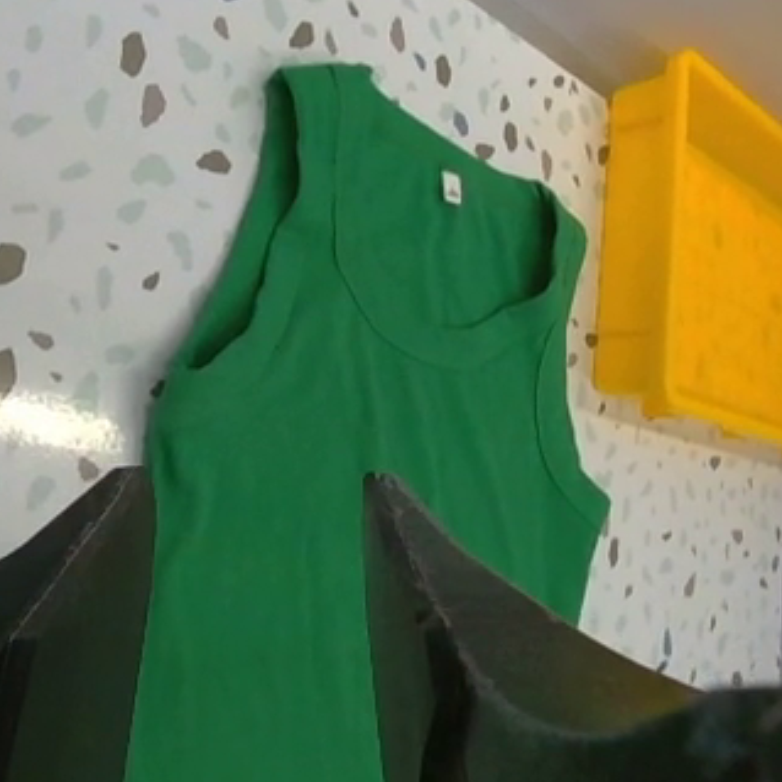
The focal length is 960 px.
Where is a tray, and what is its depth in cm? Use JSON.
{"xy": [734, 273], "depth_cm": 80.5}
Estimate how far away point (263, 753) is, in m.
0.438
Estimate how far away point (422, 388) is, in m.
0.526
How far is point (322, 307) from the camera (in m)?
0.480
